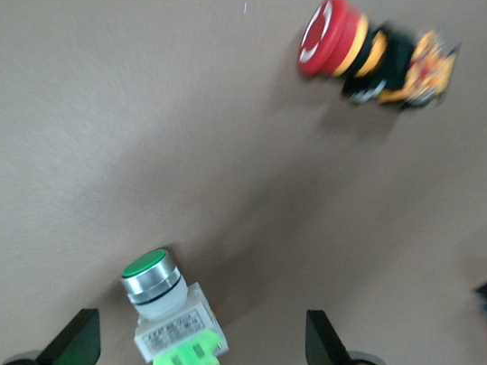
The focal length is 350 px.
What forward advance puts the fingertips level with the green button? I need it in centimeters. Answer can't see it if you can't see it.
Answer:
1.7 centimeters
